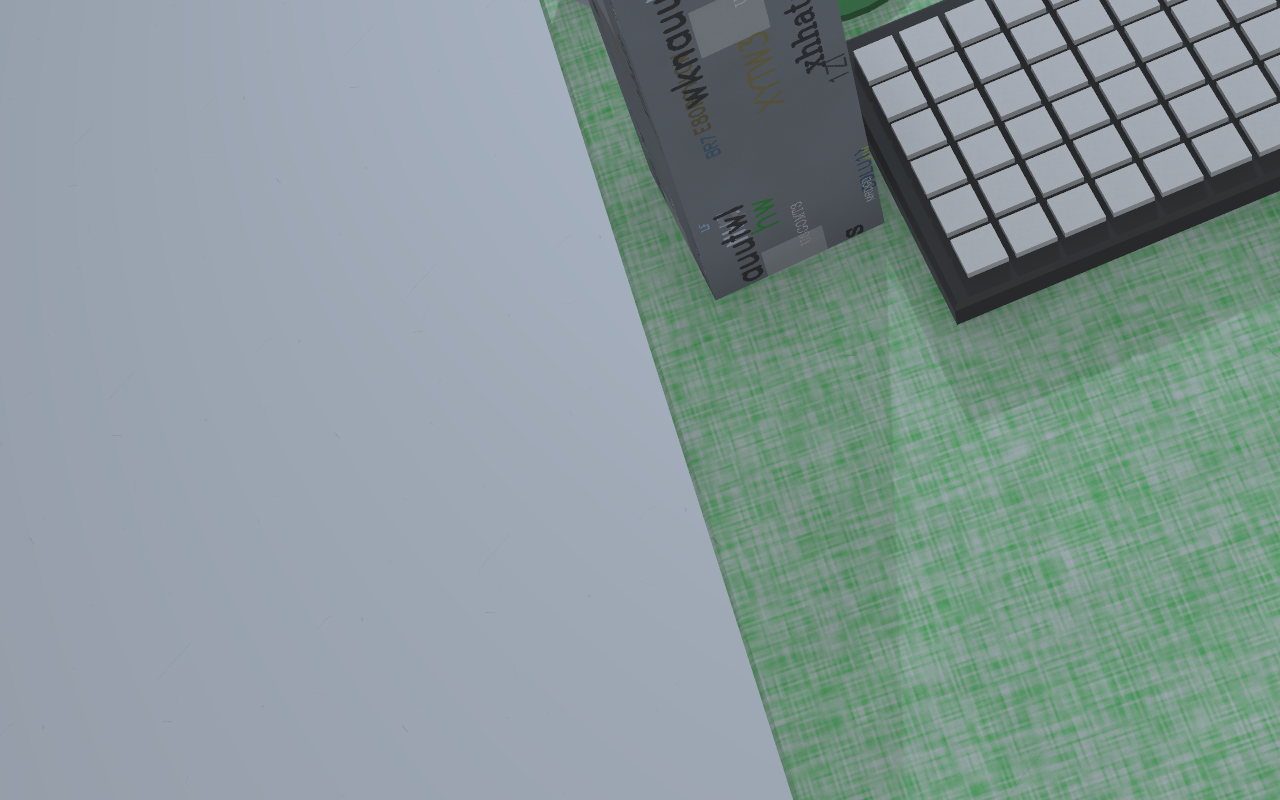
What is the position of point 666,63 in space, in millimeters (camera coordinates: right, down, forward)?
(9, -109, 770)

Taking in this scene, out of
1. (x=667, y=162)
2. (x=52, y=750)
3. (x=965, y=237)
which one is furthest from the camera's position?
(x=52, y=750)

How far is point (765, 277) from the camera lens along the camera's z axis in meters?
0.895

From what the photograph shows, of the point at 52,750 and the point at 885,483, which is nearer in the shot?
the point at 885,483

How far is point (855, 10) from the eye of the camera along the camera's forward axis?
940 millimetres

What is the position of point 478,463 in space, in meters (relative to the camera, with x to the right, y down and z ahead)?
(-0.108, 0.042, 1.587)

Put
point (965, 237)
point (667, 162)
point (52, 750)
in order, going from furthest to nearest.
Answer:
point (52, 750)
point (965, 237)
point (667, 162)

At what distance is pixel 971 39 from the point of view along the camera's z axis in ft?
2.978

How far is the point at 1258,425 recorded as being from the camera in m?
0.828

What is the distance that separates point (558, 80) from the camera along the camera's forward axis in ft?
5.650

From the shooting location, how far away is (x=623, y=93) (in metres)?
0.876

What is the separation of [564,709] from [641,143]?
65.7 cm

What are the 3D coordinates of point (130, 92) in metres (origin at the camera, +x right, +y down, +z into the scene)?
(-0.385, -0.232, 1.799)

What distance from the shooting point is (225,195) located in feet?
5.692

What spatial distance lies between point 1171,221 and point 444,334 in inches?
33.35

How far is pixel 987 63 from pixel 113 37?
108.2 cm

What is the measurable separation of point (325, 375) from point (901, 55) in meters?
0.808

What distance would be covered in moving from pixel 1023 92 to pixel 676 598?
0.676 metres

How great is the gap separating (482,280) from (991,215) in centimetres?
81.8

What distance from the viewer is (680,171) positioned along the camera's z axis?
2.691 feet

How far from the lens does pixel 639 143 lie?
0.937 metres

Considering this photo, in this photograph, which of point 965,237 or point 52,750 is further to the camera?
point 52,750

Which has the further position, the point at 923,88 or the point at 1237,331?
the point at 923,88
